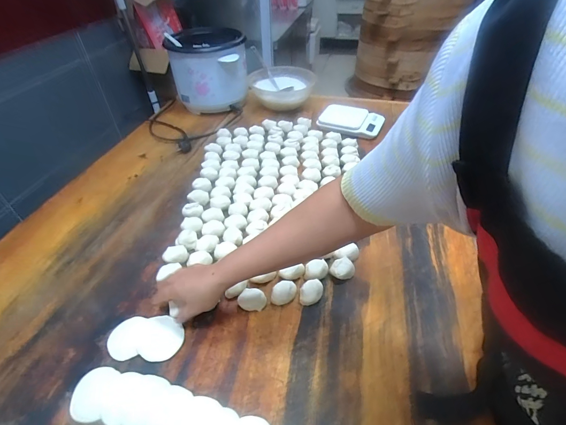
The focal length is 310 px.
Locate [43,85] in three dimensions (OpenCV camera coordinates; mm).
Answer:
(-1030, -544, 1331)

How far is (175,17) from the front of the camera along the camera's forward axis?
64.92 inches

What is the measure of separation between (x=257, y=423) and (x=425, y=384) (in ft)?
0.817

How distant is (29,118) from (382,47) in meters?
1.746

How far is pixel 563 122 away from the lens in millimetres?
151

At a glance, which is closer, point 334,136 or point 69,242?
point 69,242

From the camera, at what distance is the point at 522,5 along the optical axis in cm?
16.2

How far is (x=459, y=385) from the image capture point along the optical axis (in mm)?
450

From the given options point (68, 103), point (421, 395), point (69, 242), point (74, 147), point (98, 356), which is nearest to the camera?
point (421, 395)

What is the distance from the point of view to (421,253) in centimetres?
63.4

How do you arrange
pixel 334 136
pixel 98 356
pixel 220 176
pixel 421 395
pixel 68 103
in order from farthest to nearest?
pixel 68 103 → pixel 334 136 → pixel 220 176 → pixel 98 356 → pixel 421 395

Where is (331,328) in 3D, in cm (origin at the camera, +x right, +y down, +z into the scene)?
(8.2, 19.7, 52.3)

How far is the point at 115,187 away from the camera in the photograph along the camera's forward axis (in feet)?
2.838

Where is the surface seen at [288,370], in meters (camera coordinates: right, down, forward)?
(0.009, 0.240, 0.470)

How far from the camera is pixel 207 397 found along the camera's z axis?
434 millimetres

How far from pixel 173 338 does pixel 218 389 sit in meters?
0.112

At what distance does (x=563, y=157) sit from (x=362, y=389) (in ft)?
1.357

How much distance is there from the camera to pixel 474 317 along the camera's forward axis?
1.735 feet

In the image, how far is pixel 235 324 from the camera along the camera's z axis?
52.7 cm

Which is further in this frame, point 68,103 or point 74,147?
point 74,147

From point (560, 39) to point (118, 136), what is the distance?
180.2 centimetres

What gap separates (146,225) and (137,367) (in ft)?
1.115
